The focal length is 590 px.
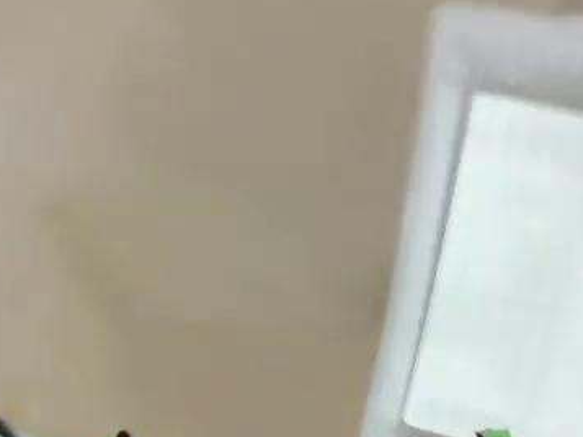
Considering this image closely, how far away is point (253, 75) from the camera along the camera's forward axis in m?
0.388

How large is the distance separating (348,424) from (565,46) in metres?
0.269

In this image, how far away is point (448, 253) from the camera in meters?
0.343

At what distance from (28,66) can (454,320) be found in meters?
0.396

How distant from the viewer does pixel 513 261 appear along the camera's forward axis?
12.95 inches

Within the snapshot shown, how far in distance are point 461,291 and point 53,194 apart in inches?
12.80

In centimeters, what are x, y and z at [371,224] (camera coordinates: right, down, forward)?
(4.9, 0.3, 36.4)

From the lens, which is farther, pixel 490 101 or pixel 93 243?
pixel 93 243

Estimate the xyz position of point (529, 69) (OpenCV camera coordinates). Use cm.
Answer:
(13.1, -8.6, 30.5)

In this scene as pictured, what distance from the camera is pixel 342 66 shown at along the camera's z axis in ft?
1.199

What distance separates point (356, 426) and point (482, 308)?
0.381 feet

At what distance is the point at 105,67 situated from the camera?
43.3cm

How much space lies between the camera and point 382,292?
1.192 feet

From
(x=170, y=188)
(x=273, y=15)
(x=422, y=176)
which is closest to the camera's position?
(x=422, y=176)

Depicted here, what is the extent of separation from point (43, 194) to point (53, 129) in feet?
0.179

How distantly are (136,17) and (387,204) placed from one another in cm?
23.6

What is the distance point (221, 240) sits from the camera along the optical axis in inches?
15.89

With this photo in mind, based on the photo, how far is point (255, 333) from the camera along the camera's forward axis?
39.8 cm

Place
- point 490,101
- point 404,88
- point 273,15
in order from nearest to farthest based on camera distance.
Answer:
point 490,101, point 404,88, point 273,15

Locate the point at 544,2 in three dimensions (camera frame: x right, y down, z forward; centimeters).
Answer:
(14.8, -13.3, 31.6)

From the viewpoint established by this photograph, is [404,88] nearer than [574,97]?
No

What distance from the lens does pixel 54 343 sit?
46.9 cm

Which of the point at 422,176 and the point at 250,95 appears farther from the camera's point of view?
the point at 250,95
